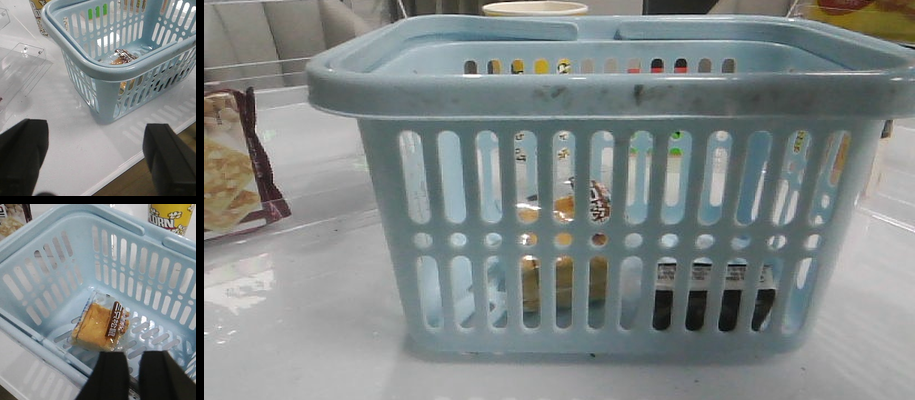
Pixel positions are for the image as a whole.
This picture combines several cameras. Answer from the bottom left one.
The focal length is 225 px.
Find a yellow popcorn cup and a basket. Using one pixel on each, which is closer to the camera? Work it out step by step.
Yellow popcorn cup: pixel (169, 213), depth ≈ 45.5 cm
Basket: pixel (190, 253), depth ≈ 30.4 cm
Comparison: 30.4 < 45.5
Closer to the camera: basket
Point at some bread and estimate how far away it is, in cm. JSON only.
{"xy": [101, 326], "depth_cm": 38.1}
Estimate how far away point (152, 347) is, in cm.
41.0
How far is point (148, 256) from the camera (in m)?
0.34
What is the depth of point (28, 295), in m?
0.35
